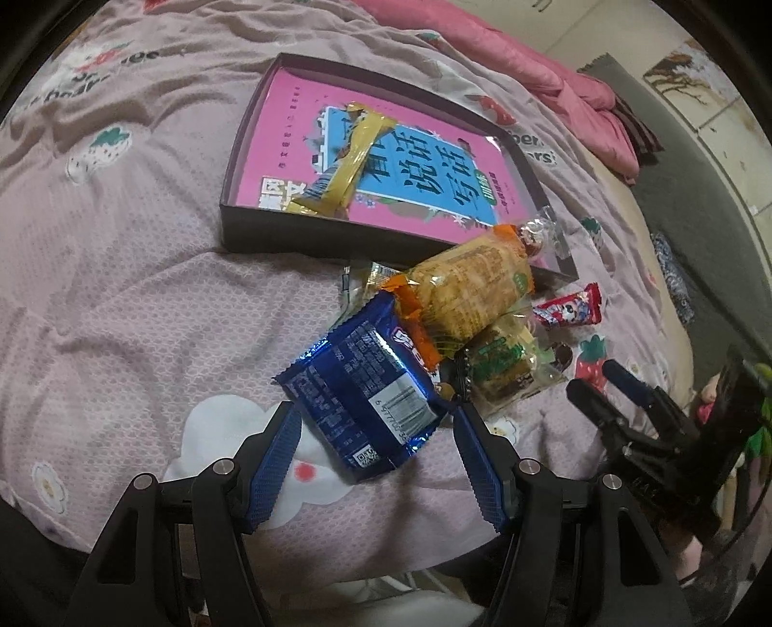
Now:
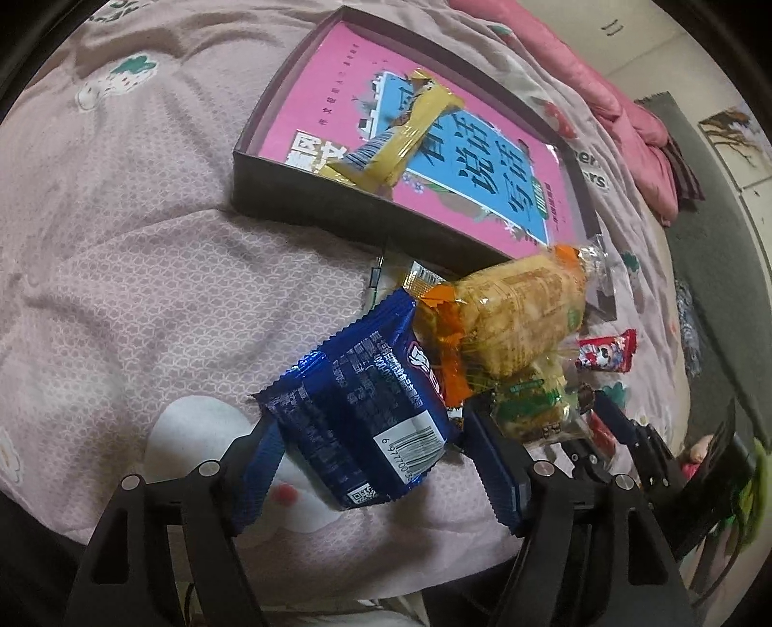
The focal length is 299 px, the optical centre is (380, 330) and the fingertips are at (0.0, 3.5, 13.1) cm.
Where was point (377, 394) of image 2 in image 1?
[367, 363]
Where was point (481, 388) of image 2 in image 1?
[450, 352]
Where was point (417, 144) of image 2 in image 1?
[360, 169]
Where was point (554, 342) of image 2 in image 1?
[506, 303]
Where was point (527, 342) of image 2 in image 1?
[479, 306]
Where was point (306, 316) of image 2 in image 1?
[296, 321]
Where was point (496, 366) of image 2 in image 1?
[456, 330]
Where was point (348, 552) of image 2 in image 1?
[367, 519]
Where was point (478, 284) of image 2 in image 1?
[425, 268]
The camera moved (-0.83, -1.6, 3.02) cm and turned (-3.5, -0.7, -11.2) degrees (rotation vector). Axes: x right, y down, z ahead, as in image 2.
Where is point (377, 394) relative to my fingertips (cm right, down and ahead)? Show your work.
Same point in image 1: (367, 363)
Lens distortion: small
Corrected for the turn = (367, 363) rotated by (3.5, 0.7, 11.2) degrees = (366, 342)
Shift in y = 342 - 394 = -52 px
Pixels from centre = 342 - 330 = 12 px
Depth = (focal length * move down - pixels from centre * move ahead) / shift = (299 * (-1.6) - 12 * 3.02) / (-52) = (-478.4 - 36.24) / (-52) = -514.64 / (-52) = 9.9 cm
Right of the camera = (x - centre x) * depth / focal length = (377 - 380) * 9.9 / 299 = -0.1 cm
Down from the camera = (y - centre y) * depth / focal length = (394 - 330) * 9.9 / 299 = 2.1 cm
From the fingertips = (right, down, depth) - fingertips = (-0.1, 2.1, 9.9) - (0.0, 3.5, 13.1) = (-0.1, -1.4, -3.2) cm
Would closing now pinch that exact spot? no
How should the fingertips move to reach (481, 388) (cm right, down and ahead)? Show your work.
Same point in image 1: (450, 352)
Lens distortion: too large to triangulate
Depth ~ 11.9 cm
Right of the camera ~ 4.3 cm
Down from the camera ~ 2.5 cm
From the fingertips = (right, down, depth) - fingertips = (4.3, 2.5, 11.9) - (0.0, 3.5, 13.1) = (4.3, -1.0, -1.2) cm
Would closing now pinch that exact spot? maybe
